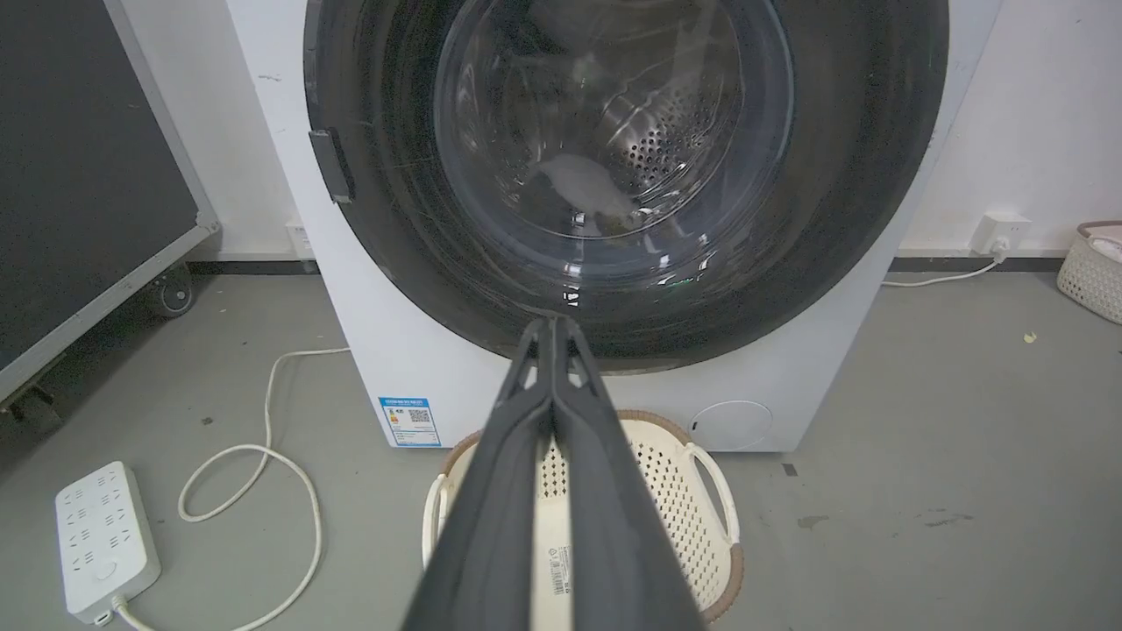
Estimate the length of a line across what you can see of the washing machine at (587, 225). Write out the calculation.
True span ≈ 60.8 cm
Edge pixels: (304, 225), (905, 225)
Span in pixels = 905 − 304 = 601 px
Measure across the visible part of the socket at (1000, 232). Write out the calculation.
True span ≈ 11.2 cm
Edge pixels: (989, 255), (1011, 211)
Span in pixels = √((1011 − 989)² + (255 − 211)²) = 49 px
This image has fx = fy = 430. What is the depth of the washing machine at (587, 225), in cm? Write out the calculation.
Depth = focal length × true span / span in pixels = 430 × 60.8 / 601 = 43.5 cm
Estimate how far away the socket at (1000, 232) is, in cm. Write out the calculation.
Depth = focal length × true span / span in pixels = 430 × 11.2 / 49 = 98.3 cm
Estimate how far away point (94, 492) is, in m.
0.611
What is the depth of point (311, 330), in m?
0.960
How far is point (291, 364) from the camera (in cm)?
86.9
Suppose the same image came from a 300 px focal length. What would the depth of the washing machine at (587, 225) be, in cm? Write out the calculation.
Depth = focal length × true span / span in pixels = 300 × 60.8 / 601 = 30.3 cm
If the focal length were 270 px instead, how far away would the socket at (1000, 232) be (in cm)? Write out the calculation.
Depth = focal length × true span / span in pixels = 270 × 11.2 / 49 = 61.7 cm
